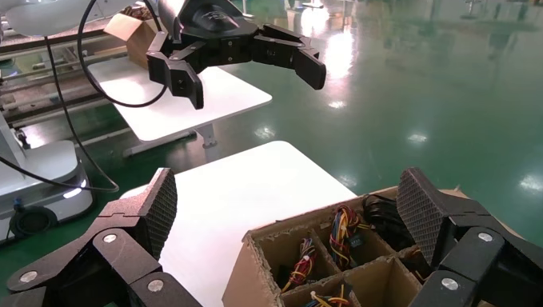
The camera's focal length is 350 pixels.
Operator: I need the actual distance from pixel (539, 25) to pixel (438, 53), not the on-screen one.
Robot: Approx. 73.1 in.
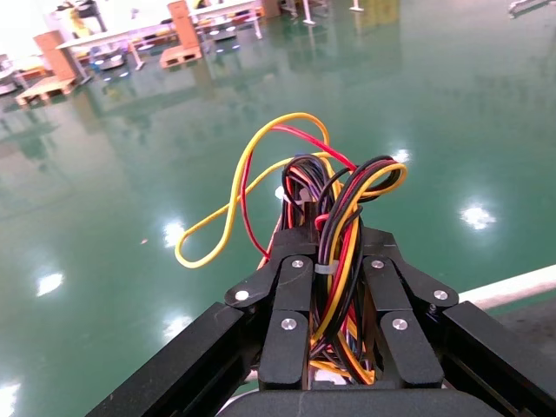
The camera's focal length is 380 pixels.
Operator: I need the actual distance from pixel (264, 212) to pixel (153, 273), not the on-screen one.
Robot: Approx. 28.6 in.
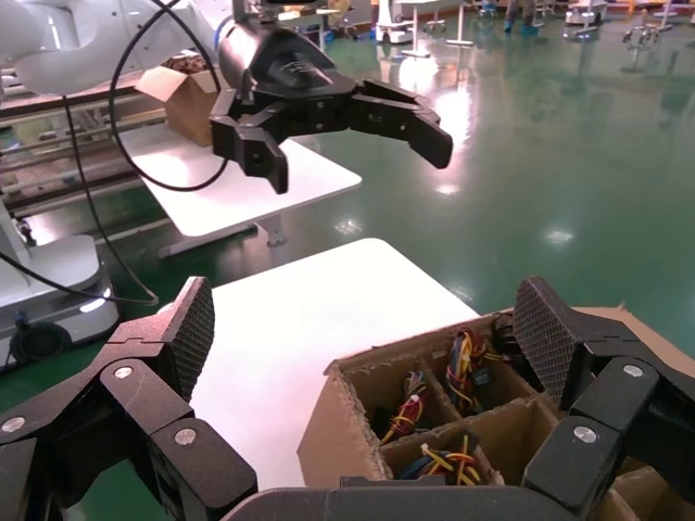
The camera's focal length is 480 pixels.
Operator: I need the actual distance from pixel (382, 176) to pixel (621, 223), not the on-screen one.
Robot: Approx. 54.3 in.
